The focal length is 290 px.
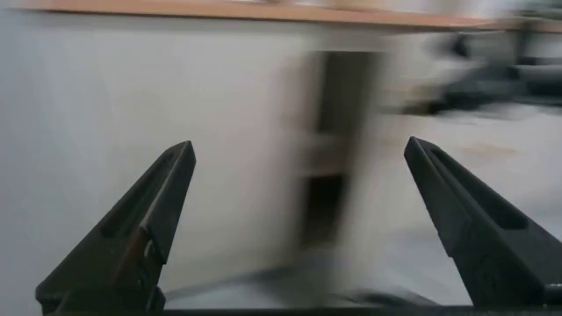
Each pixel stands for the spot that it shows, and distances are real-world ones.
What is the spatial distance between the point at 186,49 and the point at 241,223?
422 mm

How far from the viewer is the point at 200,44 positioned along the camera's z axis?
554 millimetres

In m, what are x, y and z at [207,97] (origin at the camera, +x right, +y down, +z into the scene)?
(-0.147, -0.133, 0.588)

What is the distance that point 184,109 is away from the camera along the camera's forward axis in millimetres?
564

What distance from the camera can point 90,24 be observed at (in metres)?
0.436

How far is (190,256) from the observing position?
72.2cm

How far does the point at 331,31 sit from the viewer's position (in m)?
0.658

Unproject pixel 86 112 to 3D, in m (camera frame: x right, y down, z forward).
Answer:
(-0.322, -0.083, 0.474)

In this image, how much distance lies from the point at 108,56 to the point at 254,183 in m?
0.391

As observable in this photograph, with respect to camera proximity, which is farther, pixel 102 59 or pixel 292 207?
pixel 292 207

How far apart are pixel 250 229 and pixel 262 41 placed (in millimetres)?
458

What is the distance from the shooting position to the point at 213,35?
0.562 meters

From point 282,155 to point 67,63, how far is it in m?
0.455

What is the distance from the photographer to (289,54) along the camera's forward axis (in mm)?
639

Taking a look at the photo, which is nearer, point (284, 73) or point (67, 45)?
point (67, 45)

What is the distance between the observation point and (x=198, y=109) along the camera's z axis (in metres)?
0.581

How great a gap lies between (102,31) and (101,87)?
0.087m

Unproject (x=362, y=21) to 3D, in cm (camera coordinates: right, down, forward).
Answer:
(19.1, -32.4, 65.3)

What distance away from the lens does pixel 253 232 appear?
0.760m

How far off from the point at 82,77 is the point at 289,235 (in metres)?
0.617

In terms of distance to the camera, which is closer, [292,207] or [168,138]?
[168,138]
